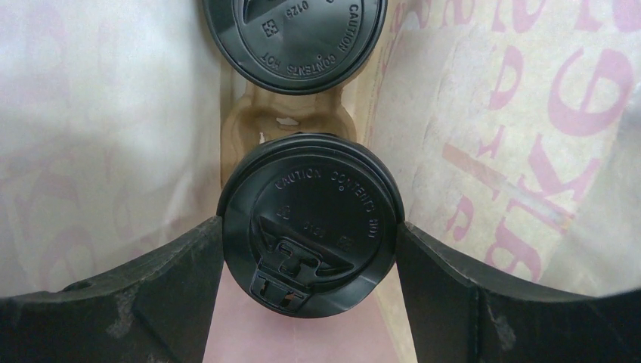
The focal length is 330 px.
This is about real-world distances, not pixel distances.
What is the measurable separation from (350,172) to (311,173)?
16 mm

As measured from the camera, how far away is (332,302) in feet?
0.498

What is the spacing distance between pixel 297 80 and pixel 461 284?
125 millimetres

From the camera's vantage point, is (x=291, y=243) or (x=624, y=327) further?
(x=291, y=243)

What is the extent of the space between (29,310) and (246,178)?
0.097 m

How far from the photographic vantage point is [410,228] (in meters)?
0.127

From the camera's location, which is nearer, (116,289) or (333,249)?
(116,289)

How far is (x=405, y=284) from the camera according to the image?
0.126 meters

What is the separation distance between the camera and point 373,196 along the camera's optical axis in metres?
0.138

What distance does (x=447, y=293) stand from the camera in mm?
88

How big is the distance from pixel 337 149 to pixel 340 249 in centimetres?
4.5

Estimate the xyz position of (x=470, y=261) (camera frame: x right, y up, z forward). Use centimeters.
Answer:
(4.4, -2.2, 9.4)

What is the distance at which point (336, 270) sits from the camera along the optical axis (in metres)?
0.148

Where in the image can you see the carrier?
(291, 122)

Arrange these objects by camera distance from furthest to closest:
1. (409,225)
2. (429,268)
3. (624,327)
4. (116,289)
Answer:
(409,225)
(429,268)
(116,289)
(624,327)

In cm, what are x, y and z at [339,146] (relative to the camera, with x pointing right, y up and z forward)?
(0.9, 1.6, 13.6)

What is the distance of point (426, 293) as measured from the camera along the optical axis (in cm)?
10.4

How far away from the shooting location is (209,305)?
0.403 feet
